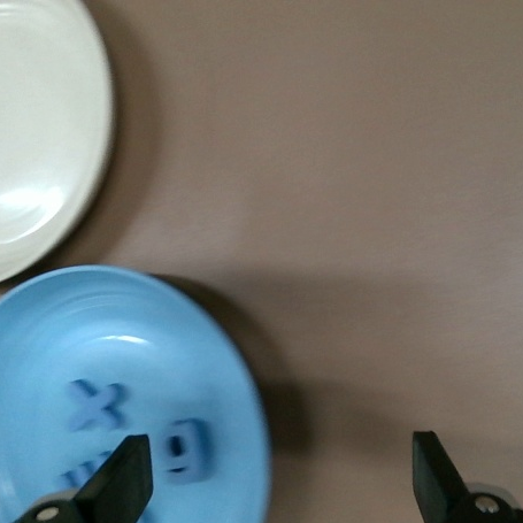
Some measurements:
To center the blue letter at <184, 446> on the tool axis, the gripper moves 58 millimetres left and 42 millimetres down.
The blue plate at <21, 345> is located 186 millimetres from the end effector's fingertips.
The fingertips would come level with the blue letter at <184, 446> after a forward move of 75 millimetres.
